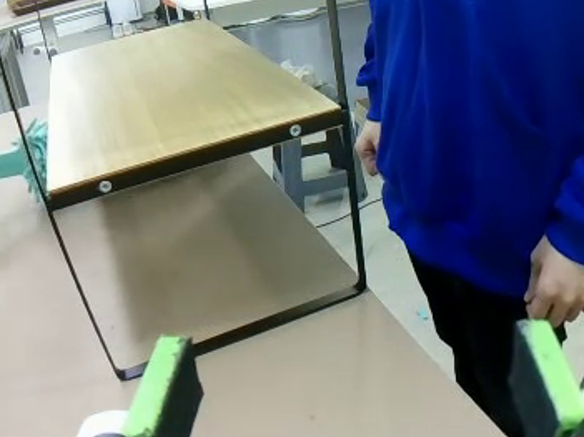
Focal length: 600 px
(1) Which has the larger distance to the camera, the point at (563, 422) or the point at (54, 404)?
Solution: The point at (54, 404)
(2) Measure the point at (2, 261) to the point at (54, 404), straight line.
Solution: 24.3 centimeters
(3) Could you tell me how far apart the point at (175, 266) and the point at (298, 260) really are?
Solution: 11.6 centimeters
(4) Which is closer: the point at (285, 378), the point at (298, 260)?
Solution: The point at (285, 378)
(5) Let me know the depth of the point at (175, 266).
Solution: 55.4 centimeters
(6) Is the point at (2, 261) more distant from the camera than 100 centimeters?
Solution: No
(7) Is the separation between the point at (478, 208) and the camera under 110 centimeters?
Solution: Yes
